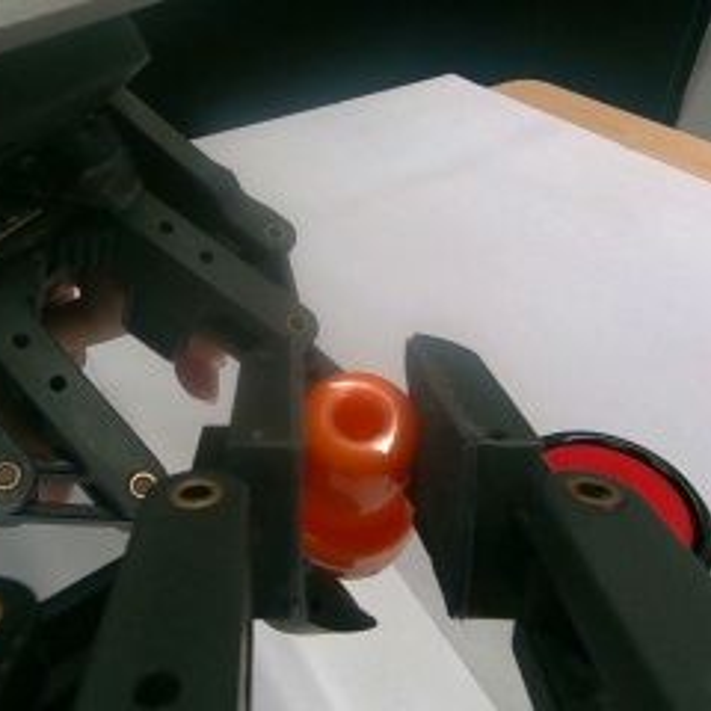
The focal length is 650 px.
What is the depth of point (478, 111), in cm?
51.0
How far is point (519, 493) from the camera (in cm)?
7.4
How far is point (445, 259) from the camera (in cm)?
35.7
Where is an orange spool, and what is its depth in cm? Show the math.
Position in the image: (362, 419)
Edges: (357, 576), (362, 375)
Span in pixels = sqrt((362 - 357)^2 + (576 - 375)^2) = 201 px
Actual span: about 3.1 cm
Depth = focal length * actual span / span in pixels = 650 * 3.1 / 201 = 10.0 cm
